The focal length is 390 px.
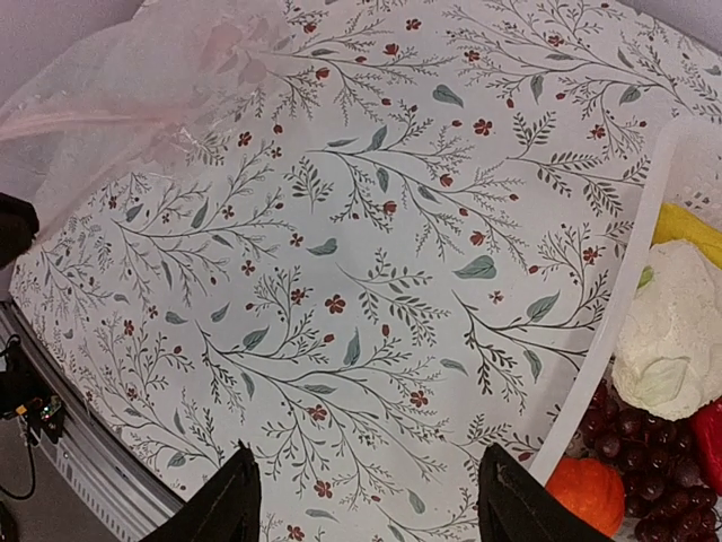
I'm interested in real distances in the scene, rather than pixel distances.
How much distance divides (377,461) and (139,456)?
0.940 feet

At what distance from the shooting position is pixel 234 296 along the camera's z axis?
35.0 cm

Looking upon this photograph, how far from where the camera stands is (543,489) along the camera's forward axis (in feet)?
0.220

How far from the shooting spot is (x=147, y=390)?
366 millimetres

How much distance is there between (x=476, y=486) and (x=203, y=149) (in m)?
0.424

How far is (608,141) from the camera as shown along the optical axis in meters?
0.280

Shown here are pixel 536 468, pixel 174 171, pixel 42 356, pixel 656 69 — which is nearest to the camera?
pixel 536 468

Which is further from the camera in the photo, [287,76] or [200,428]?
[287,76]

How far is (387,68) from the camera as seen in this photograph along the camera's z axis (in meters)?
0.341

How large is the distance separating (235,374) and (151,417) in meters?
0.133

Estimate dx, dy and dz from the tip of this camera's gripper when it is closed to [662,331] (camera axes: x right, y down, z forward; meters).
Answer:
(0.186, -0.013, 0.094)

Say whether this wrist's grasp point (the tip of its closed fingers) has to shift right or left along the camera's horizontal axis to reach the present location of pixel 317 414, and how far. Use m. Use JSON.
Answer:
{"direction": "left", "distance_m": 0.040}

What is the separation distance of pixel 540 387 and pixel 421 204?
179mm

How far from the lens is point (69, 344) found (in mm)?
411

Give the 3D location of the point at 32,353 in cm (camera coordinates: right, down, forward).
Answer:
(-52.1, 13.4, 43.9)

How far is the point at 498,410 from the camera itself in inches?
10.99

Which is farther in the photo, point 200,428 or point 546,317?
point 200,428

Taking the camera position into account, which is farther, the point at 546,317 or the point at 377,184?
the point at 377,184

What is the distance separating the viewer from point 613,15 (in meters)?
0.287

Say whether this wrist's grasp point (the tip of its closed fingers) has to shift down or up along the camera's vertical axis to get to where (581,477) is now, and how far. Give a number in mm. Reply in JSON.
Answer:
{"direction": "down", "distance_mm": 86}

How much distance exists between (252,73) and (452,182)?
25.8cm

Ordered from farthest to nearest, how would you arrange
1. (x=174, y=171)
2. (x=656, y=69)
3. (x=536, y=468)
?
(x=174, y=171) → (x=656, y=69) → (x=536, y=468)

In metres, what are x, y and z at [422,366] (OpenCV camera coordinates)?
(0.048, 0.078, 0.299)

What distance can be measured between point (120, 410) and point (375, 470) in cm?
31.0

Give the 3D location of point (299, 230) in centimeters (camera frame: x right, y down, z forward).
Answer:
(-5.7, -3.4, 34.1)

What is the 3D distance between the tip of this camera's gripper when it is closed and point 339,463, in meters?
0.243

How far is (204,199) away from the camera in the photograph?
374 millimetres
